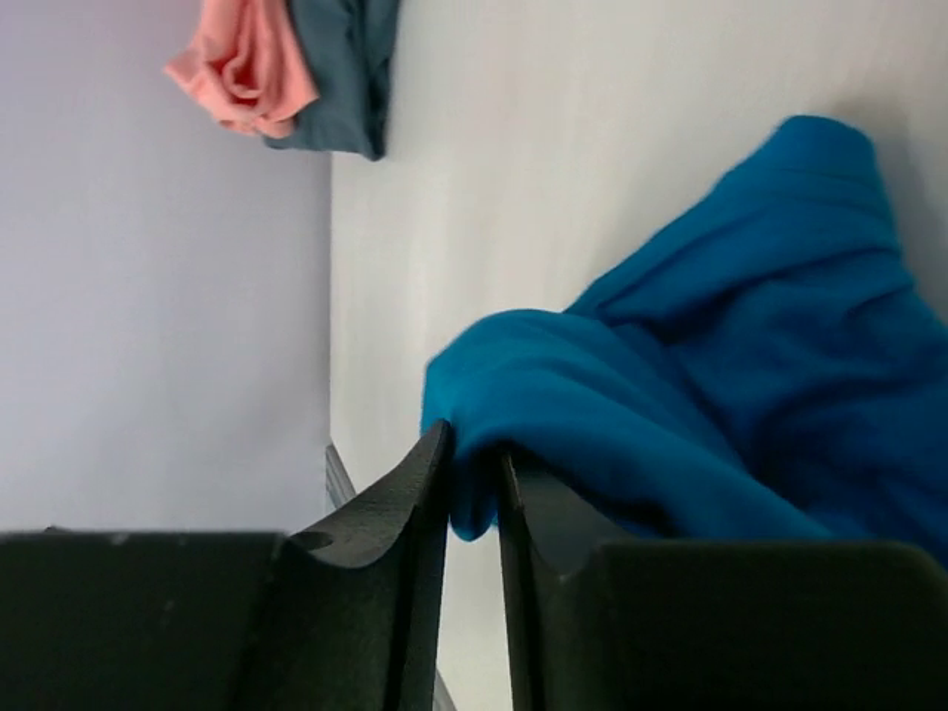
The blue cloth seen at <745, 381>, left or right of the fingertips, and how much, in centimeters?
8.0 centimeters right

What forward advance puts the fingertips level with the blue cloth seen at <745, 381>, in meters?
0.021 meters

